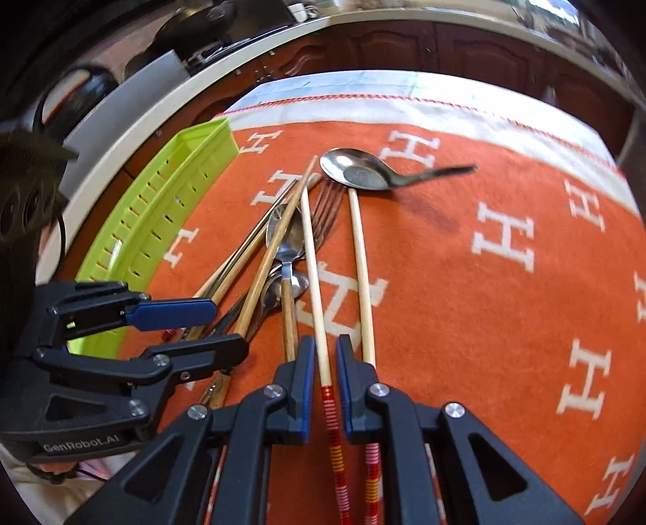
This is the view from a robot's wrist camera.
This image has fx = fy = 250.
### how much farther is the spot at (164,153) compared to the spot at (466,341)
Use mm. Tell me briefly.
Looks like 143 millimeters.

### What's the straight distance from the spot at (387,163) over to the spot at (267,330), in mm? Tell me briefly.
Estimated: 155 millimeters.

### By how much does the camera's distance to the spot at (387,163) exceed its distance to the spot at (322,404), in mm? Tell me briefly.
Estimated 64 millimeters.

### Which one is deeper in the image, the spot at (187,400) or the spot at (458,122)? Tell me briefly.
The spot at (458,122) is the farther one.

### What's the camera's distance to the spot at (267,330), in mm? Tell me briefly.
The spot at (267,330) sits about 145 millimeters away.

